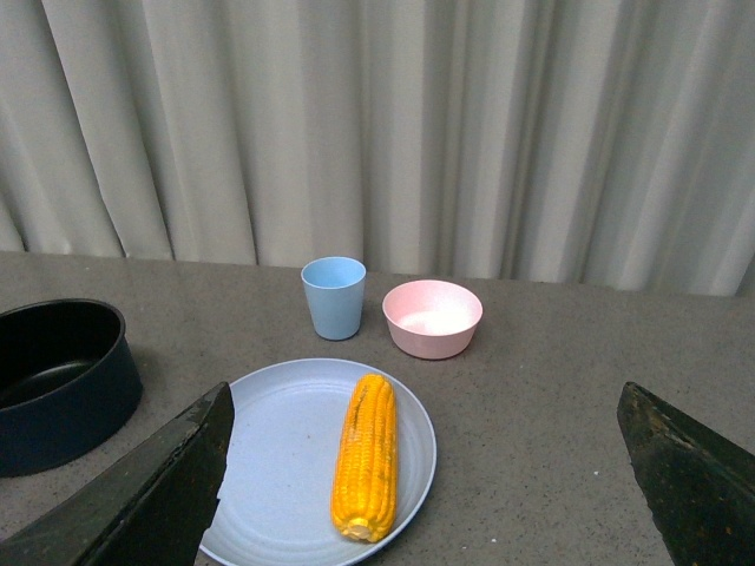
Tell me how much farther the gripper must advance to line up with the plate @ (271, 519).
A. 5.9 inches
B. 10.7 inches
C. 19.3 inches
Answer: A.
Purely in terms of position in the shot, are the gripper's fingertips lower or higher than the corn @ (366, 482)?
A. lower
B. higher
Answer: B.
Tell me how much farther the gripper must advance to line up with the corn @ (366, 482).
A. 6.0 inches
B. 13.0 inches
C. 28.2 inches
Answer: A.
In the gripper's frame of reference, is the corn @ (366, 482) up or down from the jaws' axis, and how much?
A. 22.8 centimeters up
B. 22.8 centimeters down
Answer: B.
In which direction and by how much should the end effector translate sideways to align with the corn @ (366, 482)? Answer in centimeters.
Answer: 1.7 centimeters to the left
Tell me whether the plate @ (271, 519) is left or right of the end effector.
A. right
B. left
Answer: B.
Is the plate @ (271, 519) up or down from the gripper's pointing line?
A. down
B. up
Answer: A.
